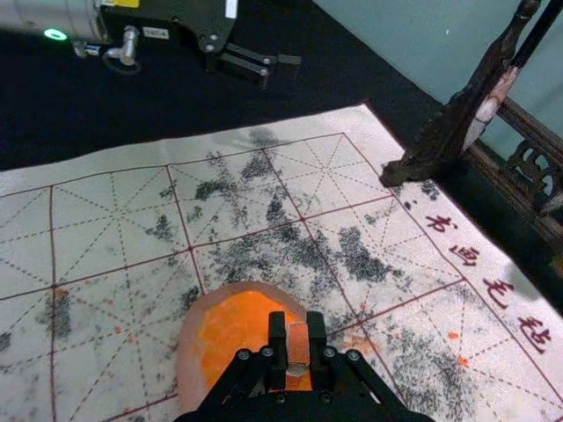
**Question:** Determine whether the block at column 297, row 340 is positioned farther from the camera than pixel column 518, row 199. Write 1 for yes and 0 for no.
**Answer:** 0

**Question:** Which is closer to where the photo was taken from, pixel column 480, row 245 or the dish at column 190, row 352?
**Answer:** the dish at column 190, row 352

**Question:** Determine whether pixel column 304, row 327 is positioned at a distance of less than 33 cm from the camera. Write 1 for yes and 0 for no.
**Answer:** 1

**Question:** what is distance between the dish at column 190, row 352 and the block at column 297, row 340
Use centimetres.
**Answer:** 9.5 cm

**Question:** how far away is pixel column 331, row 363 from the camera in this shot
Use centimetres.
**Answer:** 13.1 cm

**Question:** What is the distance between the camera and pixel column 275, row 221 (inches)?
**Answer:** 11.9 in

